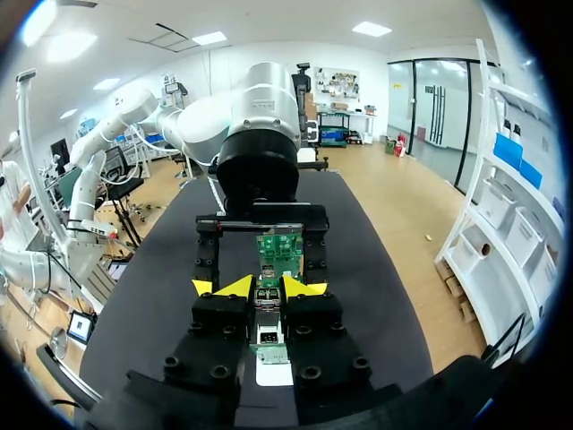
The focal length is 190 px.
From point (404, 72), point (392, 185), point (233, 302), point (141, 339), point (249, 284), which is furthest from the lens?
point (404, 72)

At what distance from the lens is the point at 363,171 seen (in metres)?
2.534

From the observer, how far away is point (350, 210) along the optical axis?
0.545m

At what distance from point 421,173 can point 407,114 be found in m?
1.566

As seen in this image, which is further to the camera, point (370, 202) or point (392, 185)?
point (392, 185)

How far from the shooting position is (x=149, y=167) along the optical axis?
12.074 ft

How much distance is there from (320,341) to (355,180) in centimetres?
249.6

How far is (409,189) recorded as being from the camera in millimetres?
2040

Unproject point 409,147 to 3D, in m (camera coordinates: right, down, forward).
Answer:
(2.924, -1.338, 3.186)

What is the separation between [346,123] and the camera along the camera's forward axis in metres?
3.617

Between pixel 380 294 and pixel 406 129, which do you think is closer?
pixel 380 294

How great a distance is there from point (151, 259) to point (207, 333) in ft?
1.536

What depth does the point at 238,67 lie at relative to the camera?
2.949 meters

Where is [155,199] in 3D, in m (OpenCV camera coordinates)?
(-1.712, -0.137, 2.323)

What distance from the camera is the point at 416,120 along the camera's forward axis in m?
2.824

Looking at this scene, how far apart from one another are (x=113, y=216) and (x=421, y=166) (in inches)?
206.92

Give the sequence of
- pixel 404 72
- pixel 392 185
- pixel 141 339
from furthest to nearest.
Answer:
pixel 404 72 → pixel 392 185 → pixel 141 339

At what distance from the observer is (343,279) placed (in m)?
0.349

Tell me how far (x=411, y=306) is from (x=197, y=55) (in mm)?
4624

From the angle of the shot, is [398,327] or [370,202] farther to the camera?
[370,202]

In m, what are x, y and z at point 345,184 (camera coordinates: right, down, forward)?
(0.269, -0.095, 0.688)

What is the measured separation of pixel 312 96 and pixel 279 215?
10.367 ft

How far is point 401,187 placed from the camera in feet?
6.851
